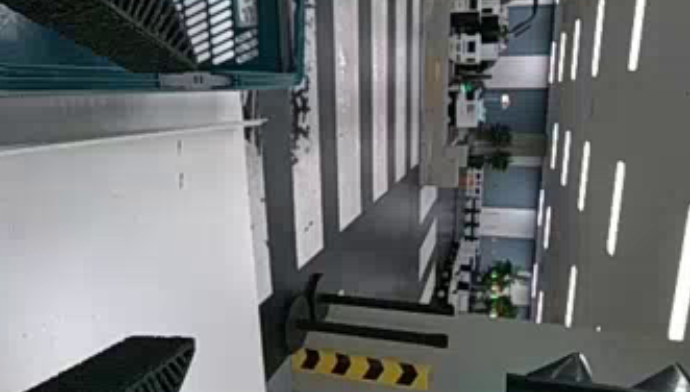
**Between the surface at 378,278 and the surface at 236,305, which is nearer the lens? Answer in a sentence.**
Depth-wise, of the surface at 236,305 and the surface at 378,278, the nearer is the surface at 236,305.

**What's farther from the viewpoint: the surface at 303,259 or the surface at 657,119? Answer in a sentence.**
Between the surface at 303,259 and the surface at 657,119, the one lying at greater depth is the surface at 657,119.

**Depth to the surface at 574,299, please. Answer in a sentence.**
The scene depth at the surface at 574,299 is 7.75 m.

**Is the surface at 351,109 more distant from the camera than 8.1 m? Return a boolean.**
False

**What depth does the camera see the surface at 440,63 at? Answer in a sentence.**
The scene depth at the surface at 440,63 is 7.08 m.

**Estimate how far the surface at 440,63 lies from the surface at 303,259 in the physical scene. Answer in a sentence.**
A straight line from the surface at 303,259 to the surface at 440,63 would be 5.30 m long.

